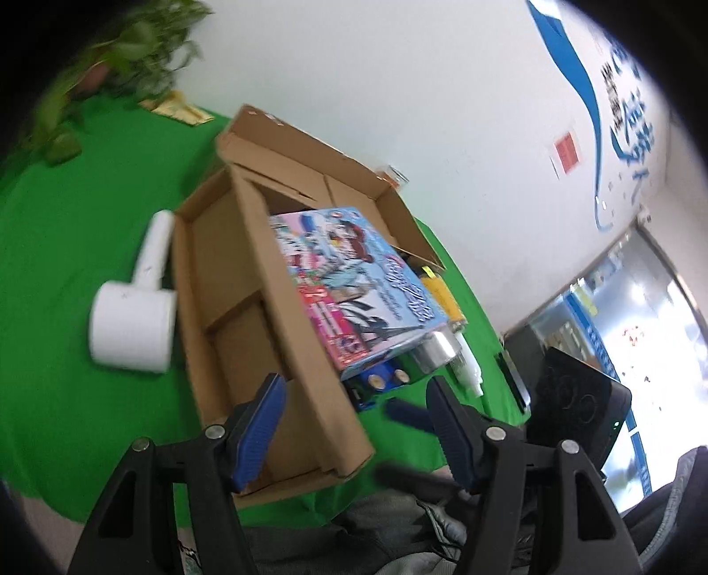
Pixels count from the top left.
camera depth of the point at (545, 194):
1032 mm.
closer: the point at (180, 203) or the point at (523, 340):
The point at (180, 203).
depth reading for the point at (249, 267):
175 mm.
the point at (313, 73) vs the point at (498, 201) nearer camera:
The point at (313, 73).
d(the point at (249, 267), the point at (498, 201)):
1190 mm.
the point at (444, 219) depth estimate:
1050 mm.
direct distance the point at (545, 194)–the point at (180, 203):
1456 mm.
